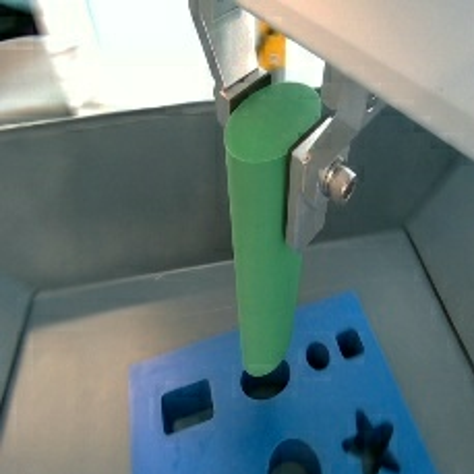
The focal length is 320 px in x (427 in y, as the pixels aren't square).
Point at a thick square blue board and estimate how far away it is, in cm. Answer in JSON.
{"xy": [319, 408], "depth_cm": 27.7}
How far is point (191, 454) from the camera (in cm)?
25.9
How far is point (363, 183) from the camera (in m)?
0.40
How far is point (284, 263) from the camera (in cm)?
15.6
